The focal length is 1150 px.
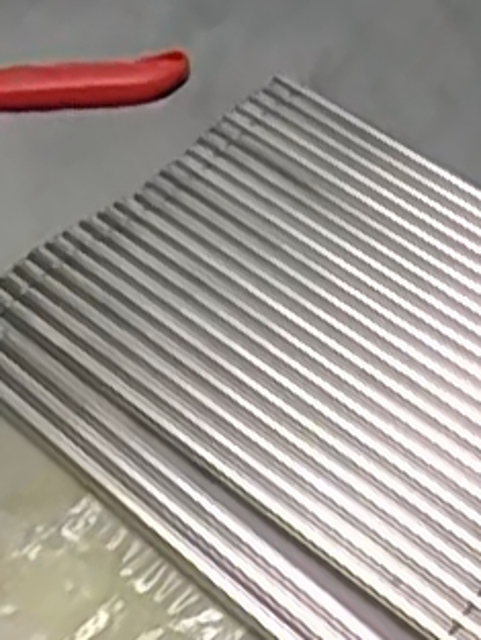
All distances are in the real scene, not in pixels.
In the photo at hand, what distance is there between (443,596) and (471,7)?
0.951 ft

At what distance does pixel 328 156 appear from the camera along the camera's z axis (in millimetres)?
466

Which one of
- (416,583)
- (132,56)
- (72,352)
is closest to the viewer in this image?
(416,583)

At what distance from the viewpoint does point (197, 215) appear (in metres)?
0.448

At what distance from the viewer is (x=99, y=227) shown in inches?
17.53

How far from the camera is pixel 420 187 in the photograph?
1.494 ft

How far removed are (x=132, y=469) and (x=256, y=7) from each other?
0.247 meters

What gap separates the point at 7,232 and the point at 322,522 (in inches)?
6.67

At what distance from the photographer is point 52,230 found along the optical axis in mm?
443

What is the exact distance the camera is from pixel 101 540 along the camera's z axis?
36.8 centimetres

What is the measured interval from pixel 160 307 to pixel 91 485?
0.252 feet

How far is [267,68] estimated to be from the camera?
504mm

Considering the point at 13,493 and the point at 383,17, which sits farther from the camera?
the point at 383,17

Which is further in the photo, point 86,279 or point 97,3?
point 97,3

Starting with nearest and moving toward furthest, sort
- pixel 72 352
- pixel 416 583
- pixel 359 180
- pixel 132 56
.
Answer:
pixel 416 583, pixel 72 352, pixel 359 180, pixel 132 56

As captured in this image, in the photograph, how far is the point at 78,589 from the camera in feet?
1.173

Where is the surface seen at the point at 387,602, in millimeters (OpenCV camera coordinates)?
(46, 87, 351)

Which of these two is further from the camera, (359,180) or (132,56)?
(132,56)

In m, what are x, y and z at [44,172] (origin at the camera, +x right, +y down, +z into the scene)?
(-0.078, -0.058, 0.463)

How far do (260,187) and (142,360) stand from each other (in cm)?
9.3

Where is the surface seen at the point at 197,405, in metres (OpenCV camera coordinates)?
(-0.015, 0.030, 0.393)

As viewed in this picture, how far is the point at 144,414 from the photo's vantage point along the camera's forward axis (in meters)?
0.393

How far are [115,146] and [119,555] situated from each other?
0.181m
